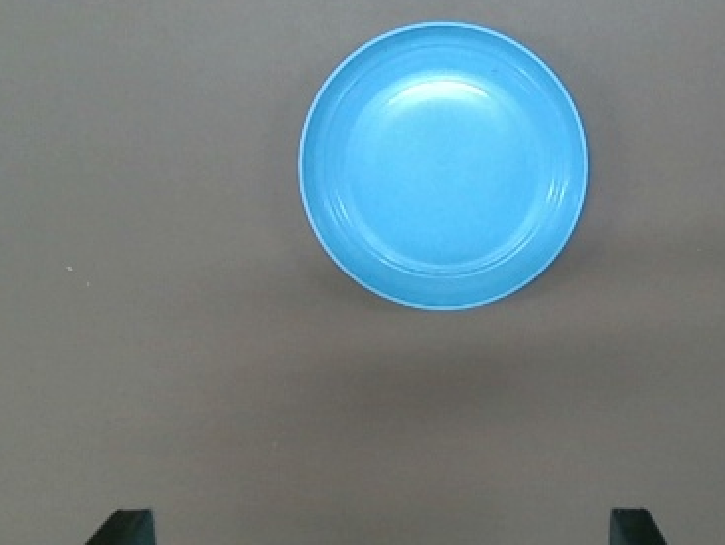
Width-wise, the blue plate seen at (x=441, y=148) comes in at 19.6 cm.
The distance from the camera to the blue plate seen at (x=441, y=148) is 54.3 cm.
